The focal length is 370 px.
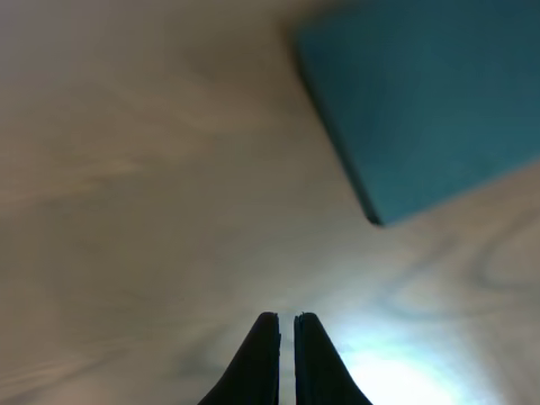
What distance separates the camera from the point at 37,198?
41.9 cm

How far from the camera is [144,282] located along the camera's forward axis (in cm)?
39.6

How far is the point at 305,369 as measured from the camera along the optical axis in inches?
2.55

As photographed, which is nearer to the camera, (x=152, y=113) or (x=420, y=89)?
(x=420, y=89)

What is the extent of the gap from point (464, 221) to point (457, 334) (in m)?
0.11

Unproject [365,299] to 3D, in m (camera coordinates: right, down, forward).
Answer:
(0.096, 0.098, 0.362)

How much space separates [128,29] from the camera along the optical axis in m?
0.42

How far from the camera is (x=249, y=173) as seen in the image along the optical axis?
1.272 feet

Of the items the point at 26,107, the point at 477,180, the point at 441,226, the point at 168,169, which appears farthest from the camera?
the point at 26,107

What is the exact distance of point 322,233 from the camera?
0.37 metres

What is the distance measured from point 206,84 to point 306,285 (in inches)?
9.39

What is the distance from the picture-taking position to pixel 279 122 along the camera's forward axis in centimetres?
38.6

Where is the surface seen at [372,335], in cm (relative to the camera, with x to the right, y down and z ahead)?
(10.3, 13.3, 35.9)

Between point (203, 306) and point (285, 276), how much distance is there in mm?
92

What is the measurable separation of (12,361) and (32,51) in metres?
0.35

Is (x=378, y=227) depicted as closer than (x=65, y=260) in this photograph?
Yes

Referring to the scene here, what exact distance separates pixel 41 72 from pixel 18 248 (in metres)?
0.20

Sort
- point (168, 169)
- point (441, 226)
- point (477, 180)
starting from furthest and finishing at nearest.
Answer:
point (168, 169) > point (441, 226) > point (477, 180)

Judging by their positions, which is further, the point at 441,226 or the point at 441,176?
the point at 441,226

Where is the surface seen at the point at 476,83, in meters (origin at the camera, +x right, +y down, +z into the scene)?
(0.163, -0.094, 0.278)

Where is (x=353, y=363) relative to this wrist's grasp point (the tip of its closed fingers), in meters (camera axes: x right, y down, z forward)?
(0.080, 0.128, 0.265)

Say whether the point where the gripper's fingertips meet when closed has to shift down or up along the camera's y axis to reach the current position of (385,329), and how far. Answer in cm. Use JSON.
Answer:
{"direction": "down", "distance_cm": 9.3}

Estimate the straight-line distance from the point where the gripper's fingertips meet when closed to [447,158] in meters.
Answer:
0.24

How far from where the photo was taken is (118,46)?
16.40 inches

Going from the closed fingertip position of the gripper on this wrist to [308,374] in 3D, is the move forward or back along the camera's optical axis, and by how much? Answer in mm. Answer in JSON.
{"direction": "back", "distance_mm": 32}

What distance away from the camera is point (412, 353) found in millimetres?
353

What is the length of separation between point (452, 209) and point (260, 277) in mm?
206
